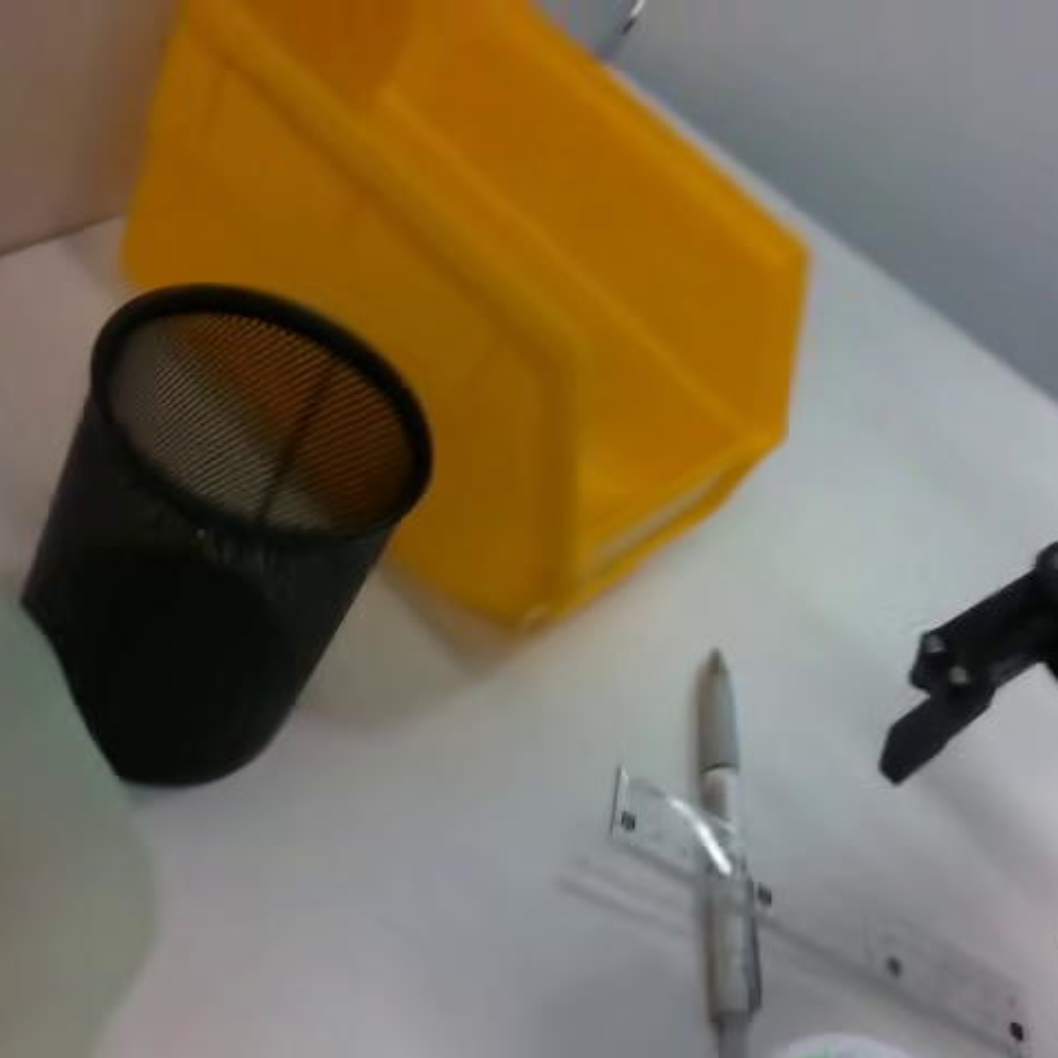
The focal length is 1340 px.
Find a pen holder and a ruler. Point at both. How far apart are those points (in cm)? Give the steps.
Pen holder: at (232, 530), depth ≈ 29.1 cm
Ruler: at (840, 951), depth ≈ 41.8 cm
Offset across the image ≈ 20.9 cm
Depth offset = 41.8 - 29.1 = 12.7 cm
Straight-line distance = √(offset across the image² + depth offset²) = √(20.9² + 12.7²) = 24.5 cm
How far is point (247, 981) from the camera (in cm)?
33.2
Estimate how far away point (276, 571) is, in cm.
30.4
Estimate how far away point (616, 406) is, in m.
0.507
